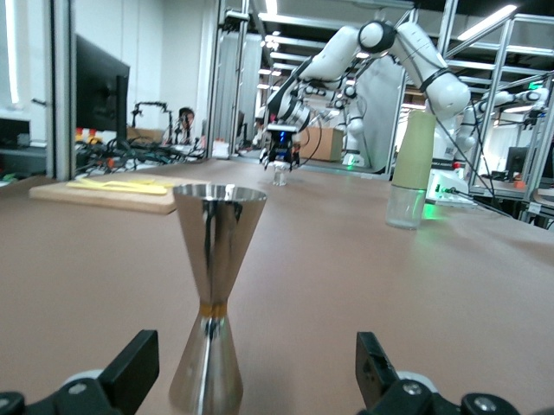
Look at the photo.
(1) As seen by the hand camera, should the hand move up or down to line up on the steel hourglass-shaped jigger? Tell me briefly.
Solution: Should be up.
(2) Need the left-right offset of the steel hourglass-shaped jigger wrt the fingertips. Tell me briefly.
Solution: Should be 17 mm to the left.
